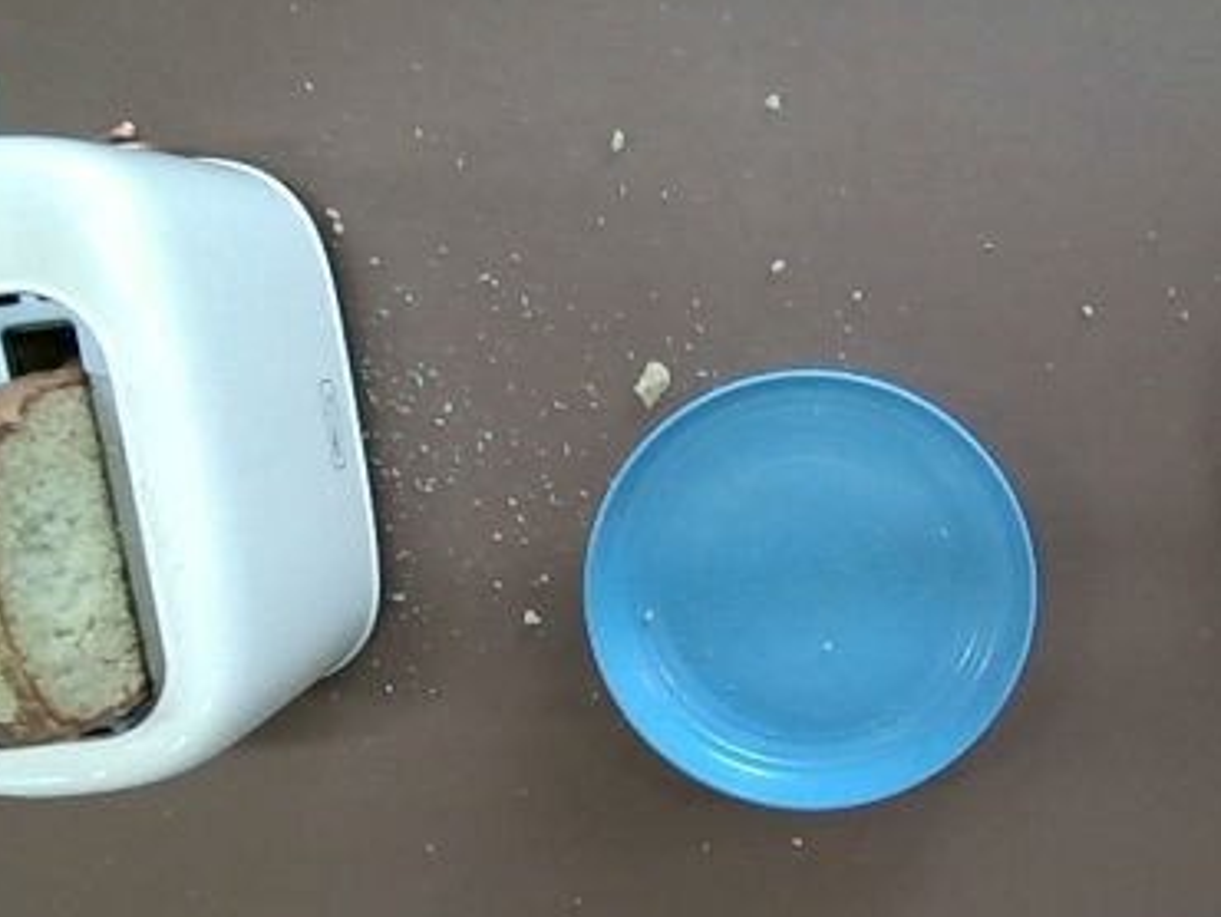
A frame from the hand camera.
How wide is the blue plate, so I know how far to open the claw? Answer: 19.7 centimetres
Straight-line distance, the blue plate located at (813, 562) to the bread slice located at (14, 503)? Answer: 31.5 centimetres
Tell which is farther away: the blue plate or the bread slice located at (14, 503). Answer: the blue plate
